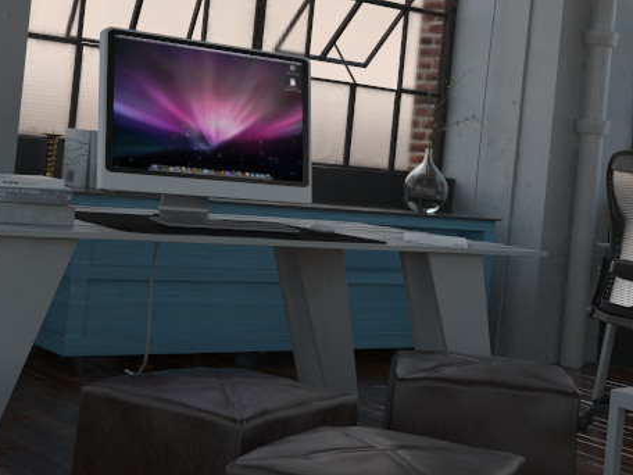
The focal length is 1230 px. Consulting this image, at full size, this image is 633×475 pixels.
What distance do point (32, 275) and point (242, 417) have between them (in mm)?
850

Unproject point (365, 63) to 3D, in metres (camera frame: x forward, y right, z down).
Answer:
(6.88, 0.28, -0.98)

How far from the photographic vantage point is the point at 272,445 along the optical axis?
230 cm

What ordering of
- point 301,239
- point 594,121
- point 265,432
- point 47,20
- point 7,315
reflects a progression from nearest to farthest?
point 265,432, point 7,315, point 301,239, point 47,20, point 594,121

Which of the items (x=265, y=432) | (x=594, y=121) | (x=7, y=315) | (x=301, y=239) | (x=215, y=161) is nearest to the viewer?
(x=265, y=432)

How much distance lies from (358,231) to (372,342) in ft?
5.21

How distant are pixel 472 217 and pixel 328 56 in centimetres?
133

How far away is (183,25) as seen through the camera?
599 centimetres

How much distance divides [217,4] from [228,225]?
2619 mm

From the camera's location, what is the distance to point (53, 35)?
5.51 m

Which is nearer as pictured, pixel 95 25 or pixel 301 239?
pixel 301 239

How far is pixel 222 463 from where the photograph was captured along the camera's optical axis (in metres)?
2.52

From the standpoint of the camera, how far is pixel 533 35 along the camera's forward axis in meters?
6.28

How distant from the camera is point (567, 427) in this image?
3.01 meters

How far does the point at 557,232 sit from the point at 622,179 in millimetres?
1520

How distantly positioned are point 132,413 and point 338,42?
428cm

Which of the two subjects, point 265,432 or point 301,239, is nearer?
point 265,432

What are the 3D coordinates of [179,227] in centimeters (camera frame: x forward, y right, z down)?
(354, -38, -3)

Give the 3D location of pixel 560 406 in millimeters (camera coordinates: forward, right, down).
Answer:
(3013, 598, 414)

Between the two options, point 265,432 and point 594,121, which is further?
point 594,121

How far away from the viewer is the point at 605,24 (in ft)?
20.1

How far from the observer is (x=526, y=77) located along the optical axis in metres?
6.31

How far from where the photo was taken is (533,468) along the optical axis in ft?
9.89
